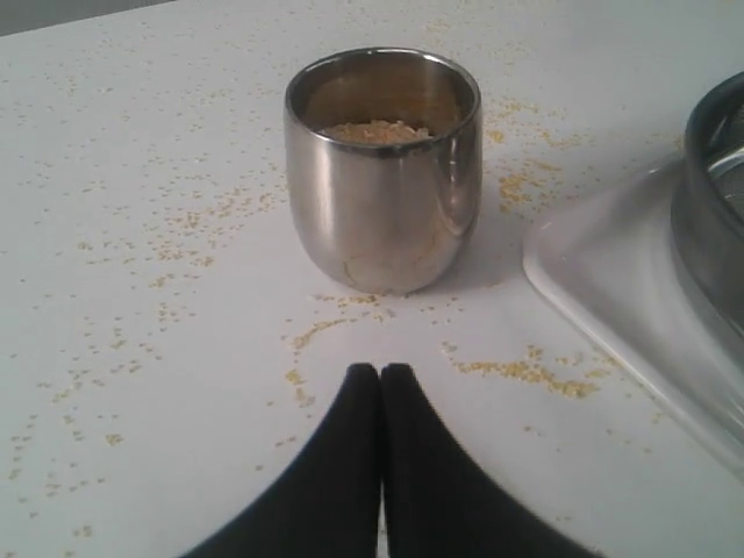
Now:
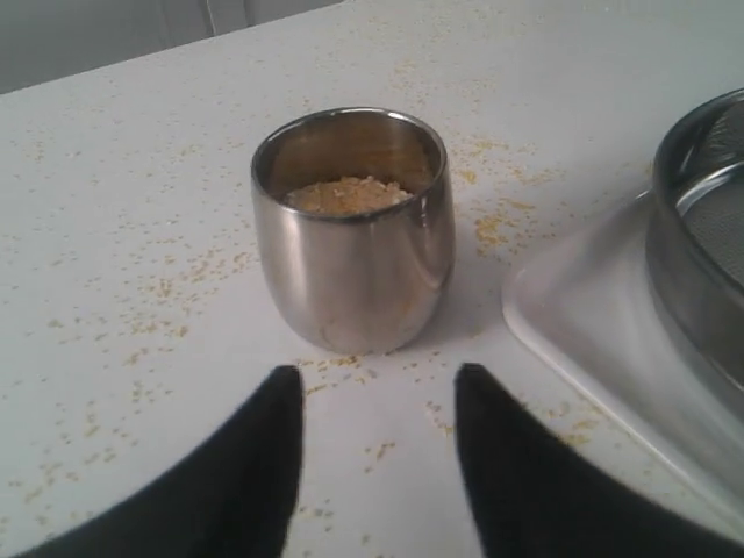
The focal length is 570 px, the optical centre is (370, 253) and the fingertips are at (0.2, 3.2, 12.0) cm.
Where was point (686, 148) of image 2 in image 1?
[719, 118]
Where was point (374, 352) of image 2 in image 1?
[394, 293]
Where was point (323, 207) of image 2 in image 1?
[355, 140]
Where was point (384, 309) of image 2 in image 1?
[407, 248]
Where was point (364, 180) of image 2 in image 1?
[394, 124]
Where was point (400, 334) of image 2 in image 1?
[421, 275]
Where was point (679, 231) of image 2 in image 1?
[711, 194]
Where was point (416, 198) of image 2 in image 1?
[447, 136]
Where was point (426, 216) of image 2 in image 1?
[454, 164]
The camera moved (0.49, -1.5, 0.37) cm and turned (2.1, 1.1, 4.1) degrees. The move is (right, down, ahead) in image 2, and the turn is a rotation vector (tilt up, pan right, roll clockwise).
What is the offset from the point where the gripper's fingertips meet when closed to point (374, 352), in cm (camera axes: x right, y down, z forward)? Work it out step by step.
Same point in image 1: (394, 293)
Lens distortion: small
Corrected for the turn = (394, 293) rotated by (-2.1, -1.1, -4.1) degrees = (387, 313)
Disparity in y = 313 - 352 = -39 px
Pixels from centre = 313 - 253 = 60 px
Depth = (focal length · move down - pixels from centre · move ahead) / disparity = (570 · (-1.5) - 60 · 0.37) / (-39) = (-855 - 22.2) / (-39) = -877.2 / (-39) = 22.5 cm
Right of the camera = (x - centre x) · depth / focal length = (374 - 370) · 22.5 / 570 = 0.2 cm
Down from the camera = (y - centre y) · depth / focal length = (352 - 253) · 22.5 / 570 = 3.9 cm
From the fingertips = (right, down, depth) - fingertips = (0.2, 3.9, 22.5) - (0.2, 3.2, 12.0) = (0.0, 0.7, 10.5) cm
Is that point where the fingertips would close? no
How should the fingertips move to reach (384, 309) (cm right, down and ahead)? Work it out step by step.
Same point in image 1: (407, 248)
Lens distortion: small
Corrected for the turn = (407, 248) rotated by (-2.1, -1.1, -4.1) degrees = (396, 267)
Disparity in y = 267 - 309 = -42 px
Pixels from centre = 267 - 253 = 14 px
Depth = (focal length · move down - pixels from centre · move ahead) / disparity = (570 · (-1.5) - 14 · 0.37) / (-42) = (-855 - 5.18) / (-42) = -860.18 / (-42) = 20.5 cm
Right of the camera = (x - centre x) · depth / focal length = (384 - 370) · 20.5 / 570 = 0.5 cm
Down from the camera = (y - centre y) · depth / focal length = (309 - 253) · 20.5 / 570 = 2.0 cm
From the fingertips = (right, down, depth) - fingertips = (0.5, 2.0, 20.5) - (0.2, 3.2, 12.0) = (0.3, -1.2, 8.5) cm
Is that point where the fingertips would close? no
